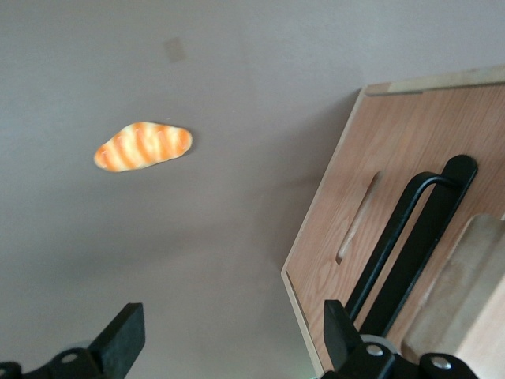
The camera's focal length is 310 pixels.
The horizontal offset in the image from the tool tip to the black handle at 392,235 is 121 mm right.
To face the small orange striped bread roll at 143,147 head-on, the hand should translate 139 mm left and 73 mm up.
The black handle at 392,235 has a depth from the camera of 240 mm.
From where the picture was taken, the small orange striped bread roll at 143,147 is about 419 mm away.
The up/down offset of the black handle at 392,235 from the tool axis, in the gripper frame, is 7 mm up.
